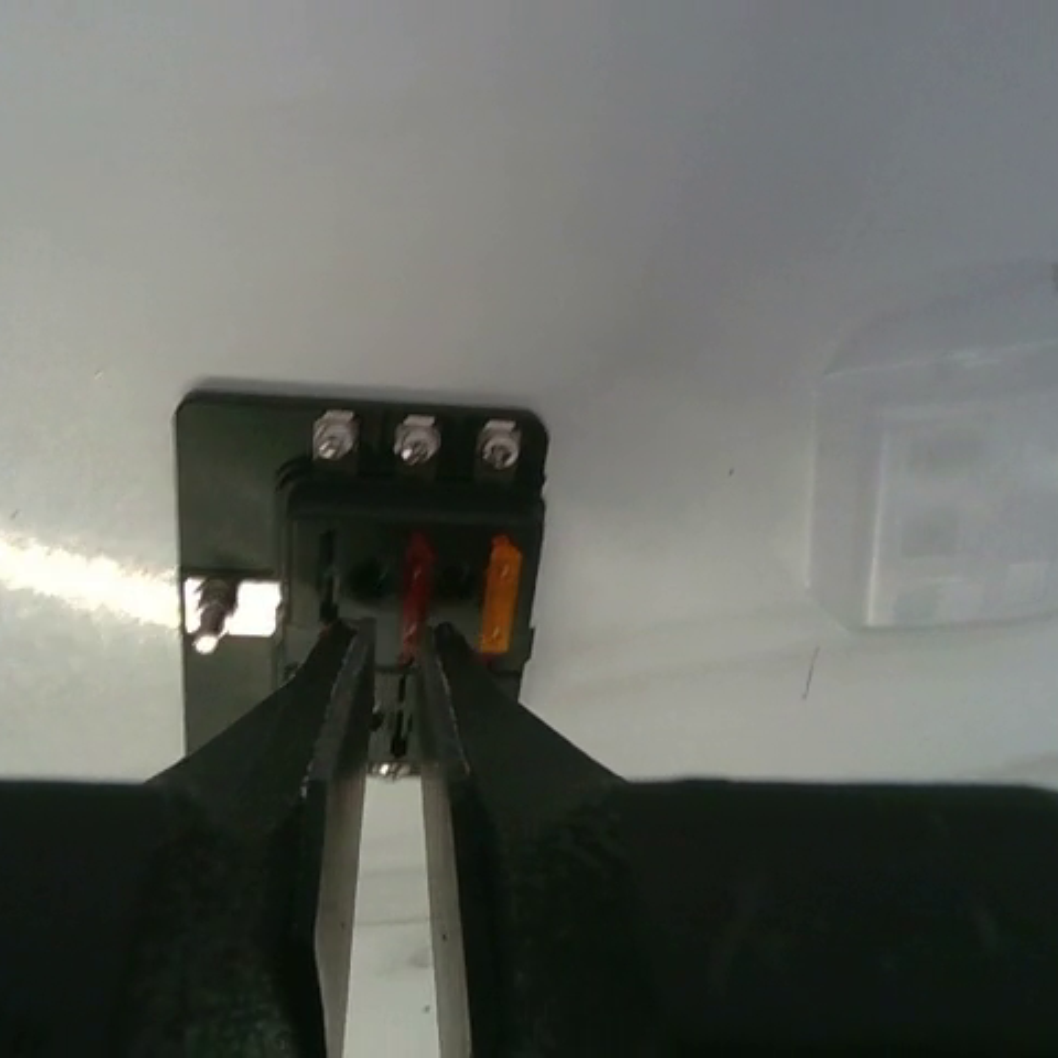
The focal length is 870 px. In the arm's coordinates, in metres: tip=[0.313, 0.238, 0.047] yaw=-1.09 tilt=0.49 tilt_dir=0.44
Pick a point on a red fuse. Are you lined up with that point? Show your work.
Red fuse: at (417, 580)
Spot straight below the gripper: (377, 612)
Gap right in the image ≈ 0.007 m
Gap up in the image ≈ 0.007 m
Image right, in the arm's axes = (cos(yaw), sin(yaw)) = (cos(-1.09), sin(-1.09)) = (0.462, -0.887)
Image up, in the arm's axes = (-sin(yaw), cos(yaw)) = (0.887, 0.462)
Move = gap right * image right + gap up * image up = 0.007 * (0.462, -0.887) + 0.007 * (0.887, 0.462) = (0.009, -0.003) m
New position = tip + move = (0.313, 0.238) + (0.009, -0.003) = (0.322, 0.235) m
Distance to move = sqrt(0.009^2 + (-0.003)^2) = 0.009 m
Lined up (within 0.02 m)? 0.009 < 0.02, so yes
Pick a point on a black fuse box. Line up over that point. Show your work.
Black fuse box: at (239, 499)
Spot straight below the gripper: (377, 612)
Gap right in the image ≈ -0.027 m
Gap up in the image ≈ 0.016 m
Image right, in the arm's axes = (cos(yaw), sin(yaw)) = (cos(-1.09), sin(-1.09)) = (0.462, -0.887)
Image up, in the arm's axes = (-sin(yaw), cos(yaw)) = (0.887, 0.462)
Move = gap right * image right + gap up * image up = -0.027 * (0.462, -0.887) + 0.016 * (0.887, 0.462) = (0.002, 0.031) m
New position = tip + move = (0.313, 0.238) + (0.002, 0.031) = (0.315, 0.269) m
Distance to move = sqrt(0.002^2 + 0.031^2) = 0.031 m
Already lined up (within 0.02 m)? 0.031 >= 0.02, so no
